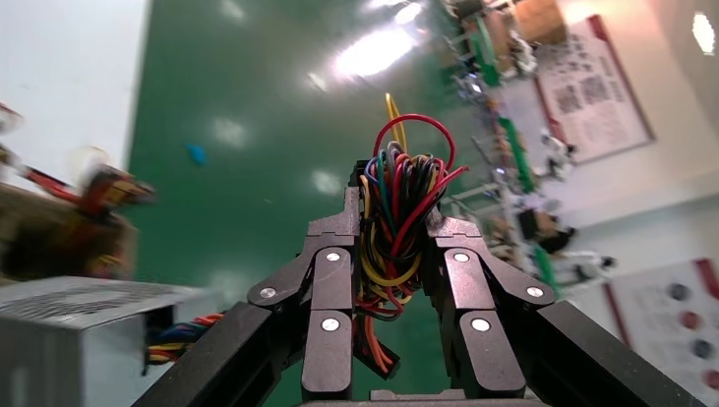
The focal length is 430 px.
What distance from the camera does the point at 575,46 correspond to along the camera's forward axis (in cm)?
634.2

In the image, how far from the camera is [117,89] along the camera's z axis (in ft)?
2.548

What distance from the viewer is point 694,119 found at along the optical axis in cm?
559.1

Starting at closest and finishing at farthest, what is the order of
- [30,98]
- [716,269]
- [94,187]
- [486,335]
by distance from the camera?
[486,335] → [94,187] → [30,98] → [716,269]

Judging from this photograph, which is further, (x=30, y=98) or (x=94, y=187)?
(x=30, y=98)

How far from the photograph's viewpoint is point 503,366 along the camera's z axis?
0.083 m

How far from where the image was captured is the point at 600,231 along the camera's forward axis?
19.054 feet

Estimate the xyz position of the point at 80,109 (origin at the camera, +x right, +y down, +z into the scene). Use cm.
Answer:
(-46.4, -15.6, 70.6)

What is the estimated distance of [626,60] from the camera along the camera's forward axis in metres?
6.081

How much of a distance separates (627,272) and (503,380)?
6.519 metres

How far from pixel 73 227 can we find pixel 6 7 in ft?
1.607

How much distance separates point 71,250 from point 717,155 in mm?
6980

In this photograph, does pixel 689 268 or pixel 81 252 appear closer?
pixel 81 252

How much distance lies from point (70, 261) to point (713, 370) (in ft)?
21.230

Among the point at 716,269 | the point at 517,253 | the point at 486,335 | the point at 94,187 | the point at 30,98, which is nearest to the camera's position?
the point at 486,335

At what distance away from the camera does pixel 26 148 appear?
0.613 meters

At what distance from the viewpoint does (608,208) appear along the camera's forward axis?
229.45 inches

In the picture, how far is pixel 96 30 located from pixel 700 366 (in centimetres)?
646.1

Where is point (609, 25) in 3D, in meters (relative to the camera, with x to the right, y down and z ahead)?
(3.685, -2.637, 6.243)

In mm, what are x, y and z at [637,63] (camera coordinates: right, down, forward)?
(3950, -1992, 6009)

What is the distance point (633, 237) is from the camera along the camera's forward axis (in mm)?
5616

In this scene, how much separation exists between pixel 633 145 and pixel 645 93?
0.757 meters
